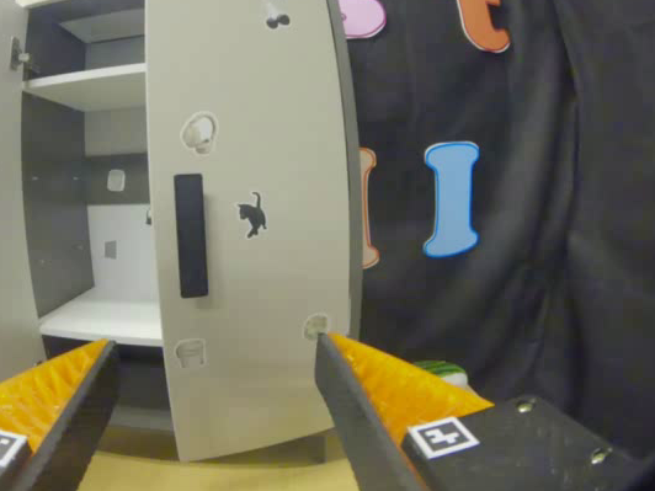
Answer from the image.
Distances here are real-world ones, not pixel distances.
### How far does the point at x=33, y=63 sit from the point at x=505, y=112?
roughly 42.6 inches

### Locate a cabinet and estimate the distance from the camera (inches). Answer "can't see it" if you can't see it.
x=111, y=96, 22.3 inches

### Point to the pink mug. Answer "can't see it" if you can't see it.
can't see it

